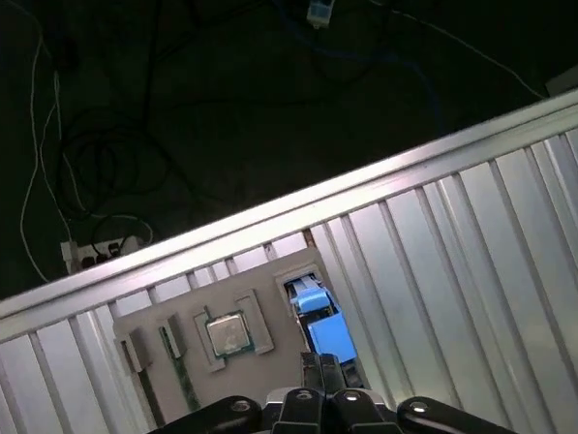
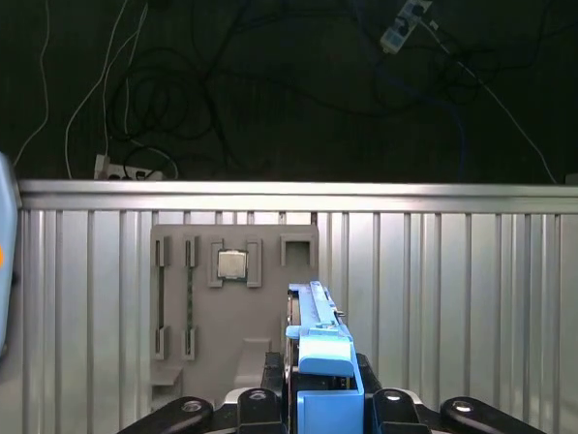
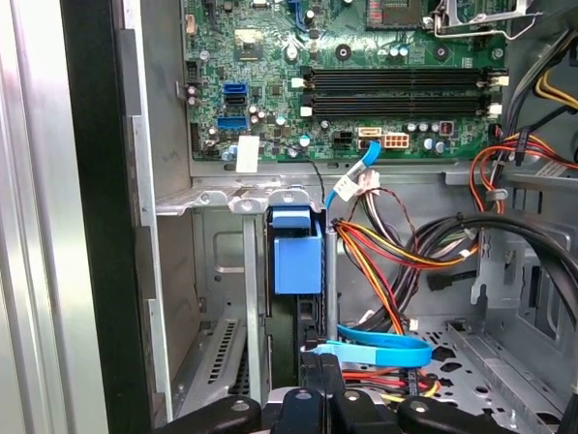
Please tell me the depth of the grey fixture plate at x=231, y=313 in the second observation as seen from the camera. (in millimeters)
~470 millimetres

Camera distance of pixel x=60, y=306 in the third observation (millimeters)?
~342 millimetres

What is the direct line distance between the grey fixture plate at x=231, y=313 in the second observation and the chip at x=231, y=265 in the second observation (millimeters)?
~61 millimetres

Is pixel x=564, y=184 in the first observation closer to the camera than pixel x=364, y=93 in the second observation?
yep

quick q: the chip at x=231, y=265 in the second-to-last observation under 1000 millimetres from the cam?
yep

